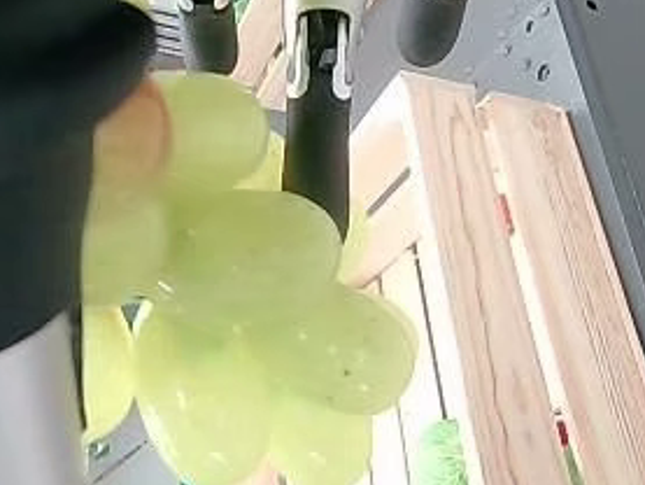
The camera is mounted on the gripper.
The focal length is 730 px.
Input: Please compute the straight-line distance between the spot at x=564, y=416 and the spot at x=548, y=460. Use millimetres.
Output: 36
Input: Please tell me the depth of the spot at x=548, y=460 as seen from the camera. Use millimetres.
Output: 406
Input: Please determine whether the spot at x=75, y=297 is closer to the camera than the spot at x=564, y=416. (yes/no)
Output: Yes
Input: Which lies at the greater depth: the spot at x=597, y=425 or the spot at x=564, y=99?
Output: spot at x=564, y=99
